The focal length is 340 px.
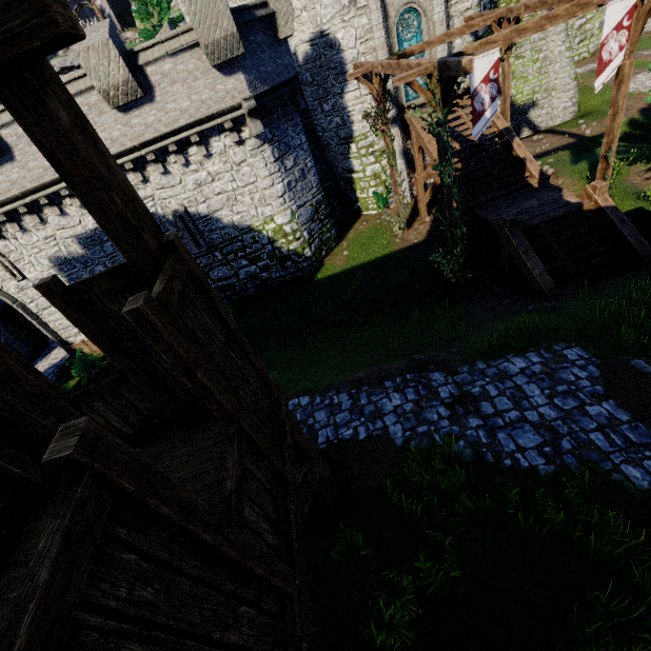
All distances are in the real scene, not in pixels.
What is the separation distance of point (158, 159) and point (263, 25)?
6695 millimetres

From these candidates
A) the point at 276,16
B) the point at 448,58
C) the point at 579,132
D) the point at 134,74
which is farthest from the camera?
the point at 579,132

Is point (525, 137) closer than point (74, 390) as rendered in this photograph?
No

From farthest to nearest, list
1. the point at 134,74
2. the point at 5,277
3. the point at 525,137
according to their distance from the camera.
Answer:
the point at 525,137, the point at 5,277, the point at 134,74

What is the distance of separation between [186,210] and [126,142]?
131 inches

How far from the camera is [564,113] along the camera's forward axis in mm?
21491

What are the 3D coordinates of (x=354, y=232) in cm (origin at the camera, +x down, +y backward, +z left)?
(-575, -2073, -179)

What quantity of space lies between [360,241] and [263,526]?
18.4 metres

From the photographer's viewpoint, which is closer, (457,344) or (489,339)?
(489,339)

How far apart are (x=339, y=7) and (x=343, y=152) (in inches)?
247

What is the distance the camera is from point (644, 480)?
492 cm

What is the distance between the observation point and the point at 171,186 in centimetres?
1507

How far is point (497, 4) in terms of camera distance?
18993mm

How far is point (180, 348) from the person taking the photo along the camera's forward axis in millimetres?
2185

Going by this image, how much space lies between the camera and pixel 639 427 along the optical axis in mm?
5593

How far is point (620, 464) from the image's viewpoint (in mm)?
5146

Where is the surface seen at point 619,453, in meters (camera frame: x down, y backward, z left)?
(2.00, -5.27, -4.61)

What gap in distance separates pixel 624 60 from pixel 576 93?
47.7 ft

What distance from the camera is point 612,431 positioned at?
5586 millimetres

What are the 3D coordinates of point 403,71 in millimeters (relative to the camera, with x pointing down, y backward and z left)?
(-8454, -11164, -2612)

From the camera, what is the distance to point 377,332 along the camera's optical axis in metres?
12.8

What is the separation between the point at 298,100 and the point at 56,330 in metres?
17.3

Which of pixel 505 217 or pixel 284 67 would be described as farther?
pixel 284 67
